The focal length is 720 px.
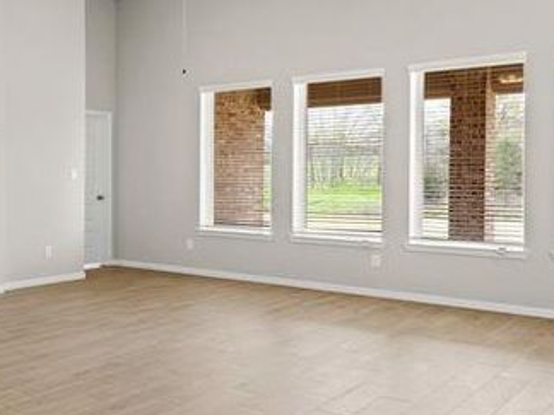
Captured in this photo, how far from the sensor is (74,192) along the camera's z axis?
8.13 meters

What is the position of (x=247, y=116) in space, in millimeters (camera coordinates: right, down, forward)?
(-422, -1075, 8637)

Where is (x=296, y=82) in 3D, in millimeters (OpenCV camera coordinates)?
(138, -1381, 8179)

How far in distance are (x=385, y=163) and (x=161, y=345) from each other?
3.47 meters

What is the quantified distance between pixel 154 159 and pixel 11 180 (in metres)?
2.27

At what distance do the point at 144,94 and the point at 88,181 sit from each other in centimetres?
136

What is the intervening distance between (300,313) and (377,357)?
5.14ft

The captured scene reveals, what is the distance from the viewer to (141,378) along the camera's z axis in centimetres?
425

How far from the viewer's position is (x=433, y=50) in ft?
24.2

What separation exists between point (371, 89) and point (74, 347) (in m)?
4.34

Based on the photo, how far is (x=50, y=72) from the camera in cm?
779

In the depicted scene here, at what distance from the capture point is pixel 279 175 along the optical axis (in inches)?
329

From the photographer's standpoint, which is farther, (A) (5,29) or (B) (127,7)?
(B) (127,7)

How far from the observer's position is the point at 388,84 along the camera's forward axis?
7.59 metres

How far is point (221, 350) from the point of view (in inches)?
198

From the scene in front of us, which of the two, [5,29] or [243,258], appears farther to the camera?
[243,258]

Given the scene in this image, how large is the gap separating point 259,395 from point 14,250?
432 cm

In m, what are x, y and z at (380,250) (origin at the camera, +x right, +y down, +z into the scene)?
(0.94, 0.43, 7.69)

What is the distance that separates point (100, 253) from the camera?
9347 millimetres

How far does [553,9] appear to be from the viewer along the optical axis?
6850 mm
